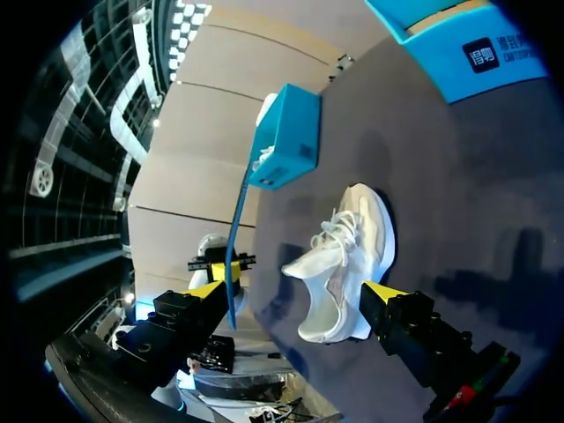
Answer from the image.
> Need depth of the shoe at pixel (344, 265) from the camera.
Roughly 0.246 metres.
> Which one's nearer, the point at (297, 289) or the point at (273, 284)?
The point at (297, 289).
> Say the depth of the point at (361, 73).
Roughly 0.389 metres.
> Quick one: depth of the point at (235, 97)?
Roughly 1.663 metres.
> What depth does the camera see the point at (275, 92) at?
Roughly 1.822 metres.
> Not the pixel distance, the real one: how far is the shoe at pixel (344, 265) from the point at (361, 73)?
Roughly 0.515 metres.
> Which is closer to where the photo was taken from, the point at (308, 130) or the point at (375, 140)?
The point at (375, 140).
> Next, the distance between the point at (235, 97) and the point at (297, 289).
Roughly 2.017 metres.
